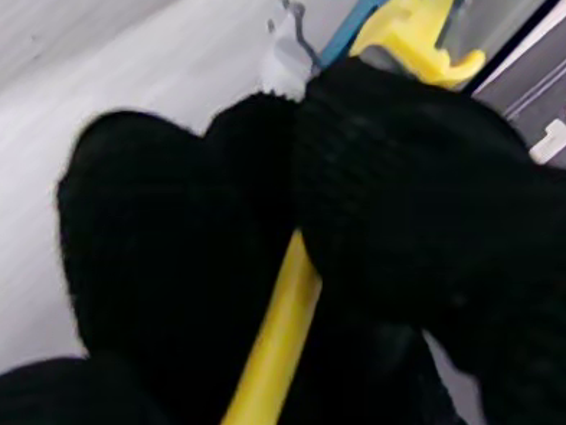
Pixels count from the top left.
### how far is it the surface at (444,231) to the surface at (187,82)
Report lengths in millimeters.
About 194 mm.

### how far is it the surface at (29,91) to the surface at (98,32)
Report lengths in millimeters.
About 22 mm.

### how far is it the surface at (189,91) to the surface at (356,212)
Report lengths in millimeters.
About 191 mm.

### Say which is more distant from the camera: the surface at (320,2) or the surface at (187,82).
The surface at (187,82).

